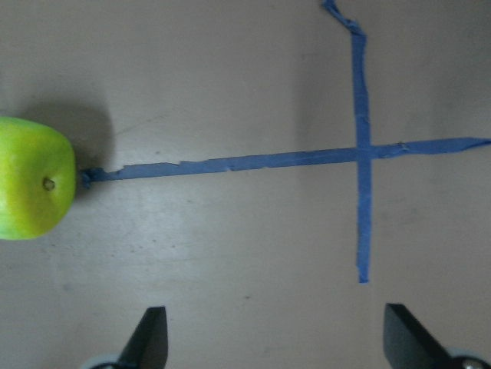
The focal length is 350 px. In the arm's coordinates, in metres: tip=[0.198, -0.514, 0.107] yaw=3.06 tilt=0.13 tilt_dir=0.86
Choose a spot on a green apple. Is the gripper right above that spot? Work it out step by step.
Green apple: at (36, 154)
Spot straight below the gripper: (275, 232)
Gap right in the image ≈ -0.146 m
Gap up in the image ≈ 0.067 m
Image right, in the arm's axes = (cos(yaw), sin(yaw)) = (cos(3.06), sin(3.06)) = (-0.997, 0.082)
Image up, in the arm's axes = (-sin(yaw), cos(yaw)) = (-0.082, -0.997)
Move = gap right × image right + gap up × image up = -0.146 × (-0.997, 0.082) + 0.067 × (-0.082, -0.997) = (0.140, -0.079) m
Target = tip + move = (0.198, -0.514) + (0.140, -0.079) = (0.338, -0.593) m
Length of the move = √(0.140² + (-0.079)²) = 0.161 m
Lined up (within 0.02 m)? 0.161 ≥ 0.02, so no
